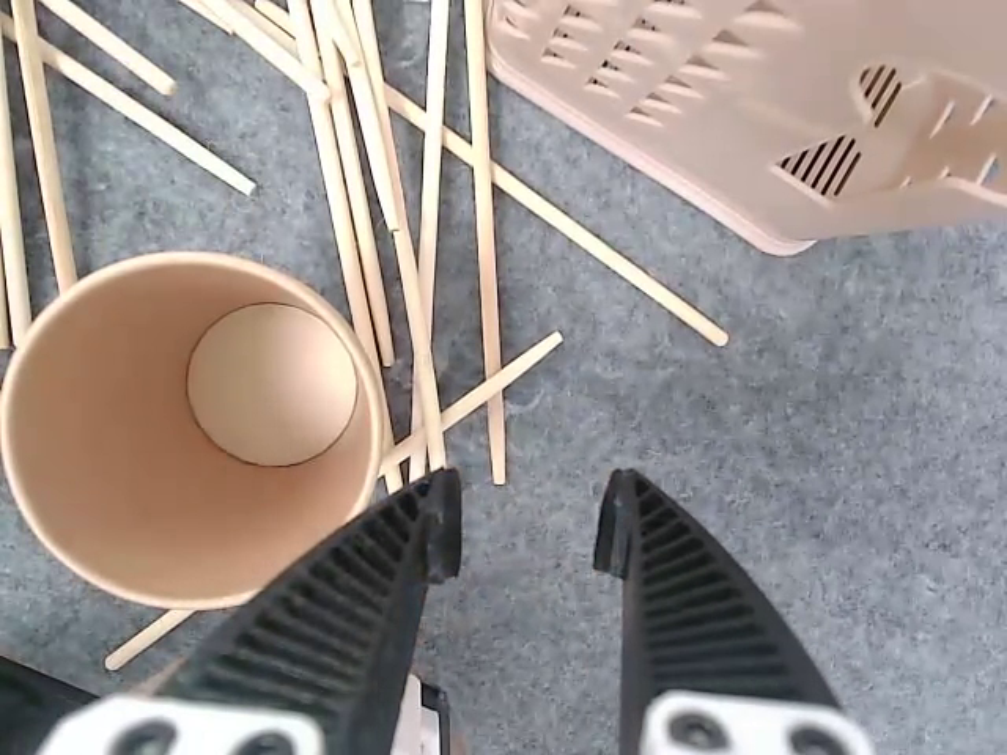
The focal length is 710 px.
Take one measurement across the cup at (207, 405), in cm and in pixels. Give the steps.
Physical span ≈ 7.5 cm
Opposite edges: (38, 536), (332, 310)
Apparent span = √((332 − 38)² + (536 − 310)²) = 371 px
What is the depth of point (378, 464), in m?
0.152
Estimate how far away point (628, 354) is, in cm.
25.6
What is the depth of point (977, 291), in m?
0.272
